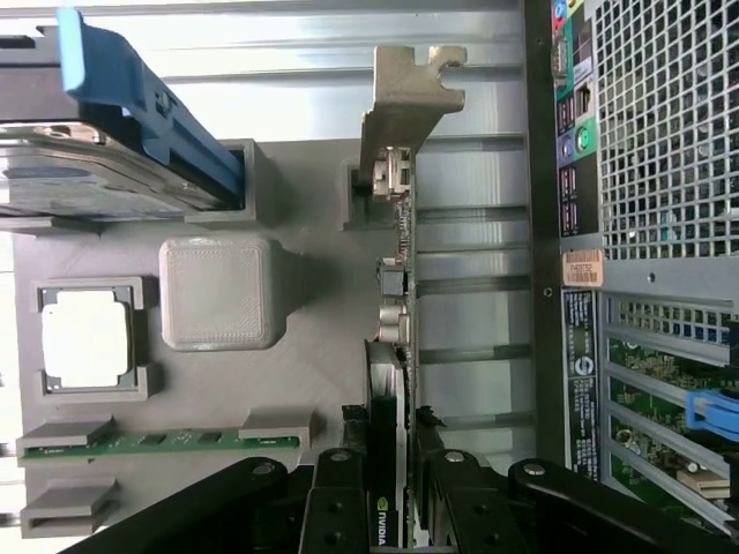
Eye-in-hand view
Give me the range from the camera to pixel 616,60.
About 0.188 meters.
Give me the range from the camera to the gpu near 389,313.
About 0.153 meters.
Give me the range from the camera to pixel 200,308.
About 0.110 meters.
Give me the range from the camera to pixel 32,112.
About 0.097 meters.
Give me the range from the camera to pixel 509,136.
About 0.257 meters.
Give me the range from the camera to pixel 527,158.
About 0.243 meters.
